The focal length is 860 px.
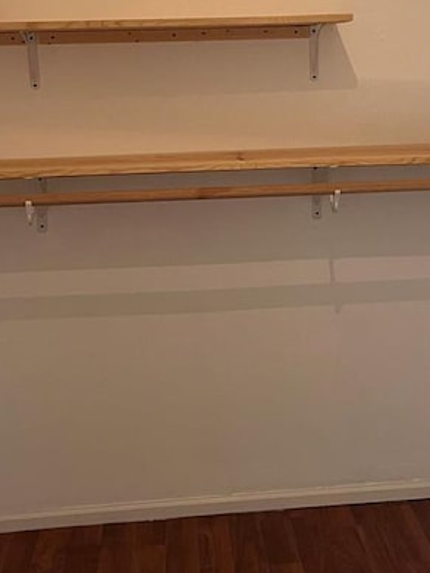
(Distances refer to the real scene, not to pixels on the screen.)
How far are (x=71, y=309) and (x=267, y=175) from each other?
2.53 ft

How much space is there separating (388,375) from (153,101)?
1217mm

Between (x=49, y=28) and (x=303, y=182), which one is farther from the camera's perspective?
(x=303, y=182)

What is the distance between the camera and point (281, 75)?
2.67 m

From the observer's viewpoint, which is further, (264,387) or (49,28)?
(264,387)

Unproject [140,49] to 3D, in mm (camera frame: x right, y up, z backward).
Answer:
(-236, 742, -2629)

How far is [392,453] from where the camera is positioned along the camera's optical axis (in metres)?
3.04

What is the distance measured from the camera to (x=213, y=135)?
2.71 m

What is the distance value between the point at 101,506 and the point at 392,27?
185 centimetres

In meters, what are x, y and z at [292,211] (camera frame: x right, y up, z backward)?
(0.25, 0.25, -2.79)

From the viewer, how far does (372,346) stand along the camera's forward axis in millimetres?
2935

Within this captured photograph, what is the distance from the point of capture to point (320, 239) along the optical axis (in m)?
2.83

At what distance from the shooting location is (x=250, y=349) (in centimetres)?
291

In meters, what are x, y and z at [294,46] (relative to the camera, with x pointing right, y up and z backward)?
(0.25, 0.76, -2.64)

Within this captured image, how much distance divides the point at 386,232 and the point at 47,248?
1.11 metres

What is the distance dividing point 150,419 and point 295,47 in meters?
1.32

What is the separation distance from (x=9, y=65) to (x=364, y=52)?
1118mm

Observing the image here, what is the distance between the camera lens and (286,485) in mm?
3040

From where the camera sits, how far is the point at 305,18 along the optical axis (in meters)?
2.32

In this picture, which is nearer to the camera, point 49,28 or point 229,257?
point 49,28

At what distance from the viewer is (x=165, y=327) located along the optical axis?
288 centimetres
